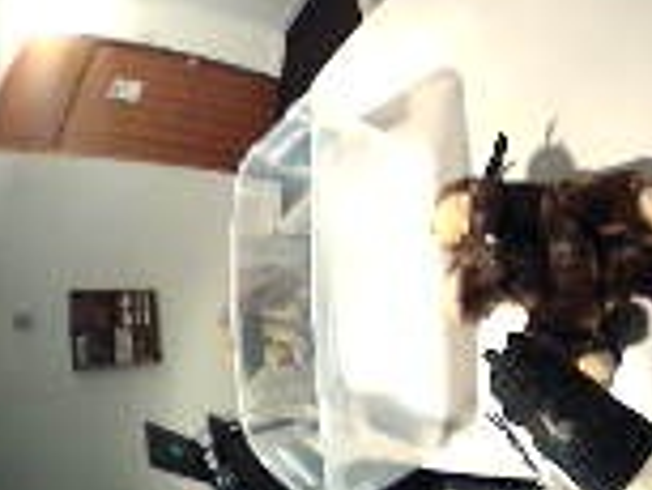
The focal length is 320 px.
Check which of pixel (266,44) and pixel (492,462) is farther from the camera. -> pixel (266,44)
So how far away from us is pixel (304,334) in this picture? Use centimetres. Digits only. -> 57.1
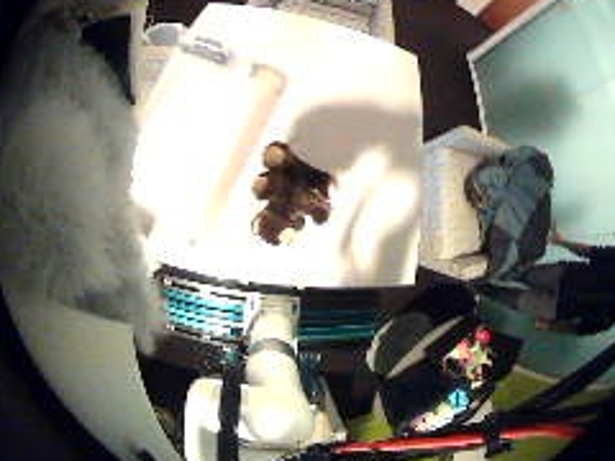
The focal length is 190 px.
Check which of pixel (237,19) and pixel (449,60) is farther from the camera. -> pixel (449,60)
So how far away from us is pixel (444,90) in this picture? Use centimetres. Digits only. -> 134.0
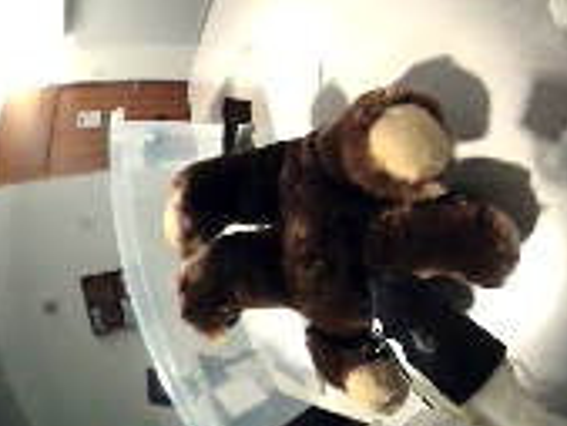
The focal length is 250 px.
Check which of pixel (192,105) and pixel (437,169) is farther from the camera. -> pixel (192,105)
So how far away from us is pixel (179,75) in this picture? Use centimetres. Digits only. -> 338.2
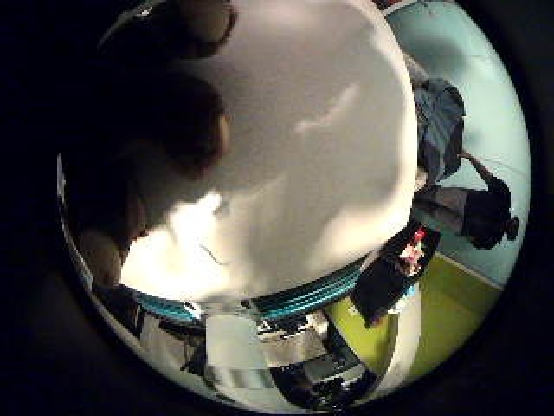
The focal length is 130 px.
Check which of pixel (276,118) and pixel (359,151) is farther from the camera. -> pixel (359,151)
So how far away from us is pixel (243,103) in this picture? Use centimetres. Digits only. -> 8.2
